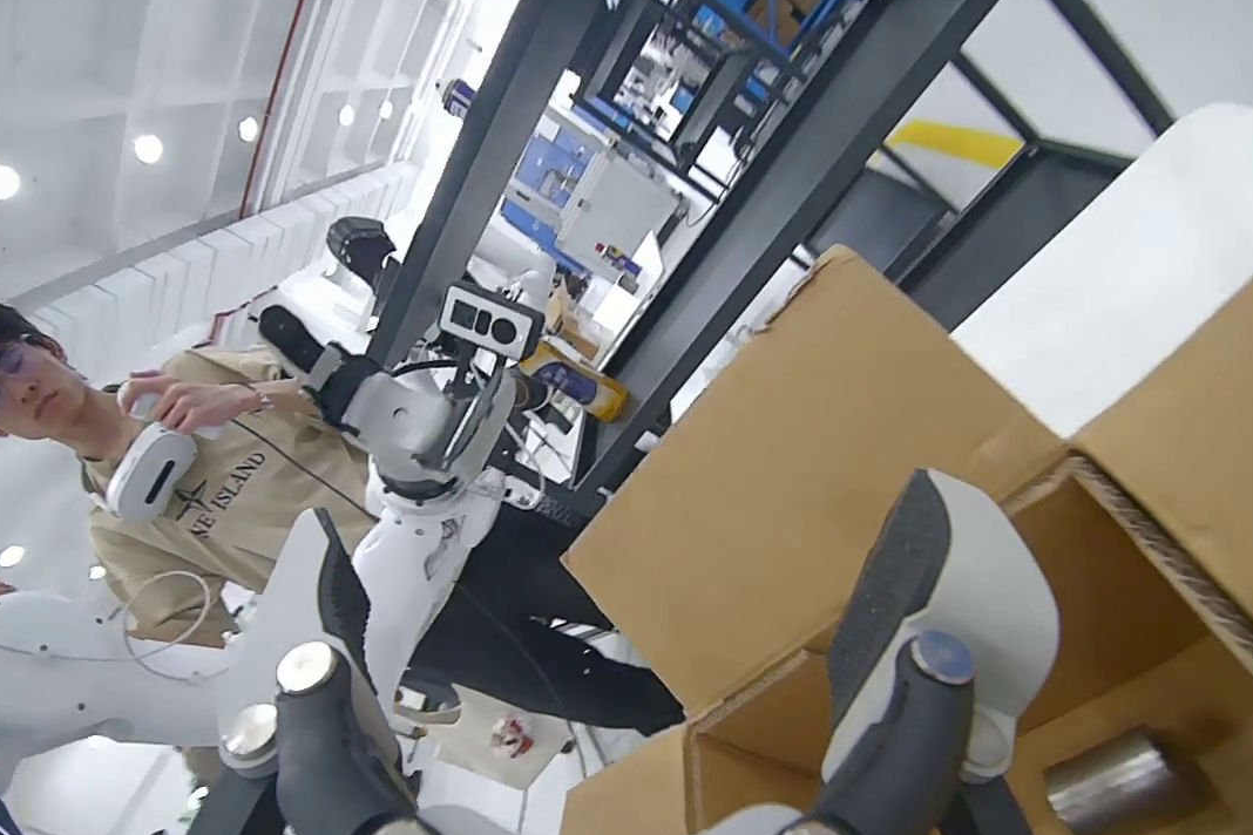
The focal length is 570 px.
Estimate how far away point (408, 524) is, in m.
0.454
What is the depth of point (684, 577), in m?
0.310
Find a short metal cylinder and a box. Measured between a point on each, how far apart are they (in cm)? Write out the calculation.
Short metal cylinder: at (1112, 791), depth: about 23.1 cm
Box: at (1217, 537), depth: about 14.3 cm
Gap in the image plane: about 13.1 cm
Depth gap = 23.1 - 14.3 = 8.8 cm
Total distance = sqrt(gap in the image plane^2 + depth gap^2) = sqrt(13.1^2 + 8.8^2) = 15.8 cm
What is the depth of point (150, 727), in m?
0.453
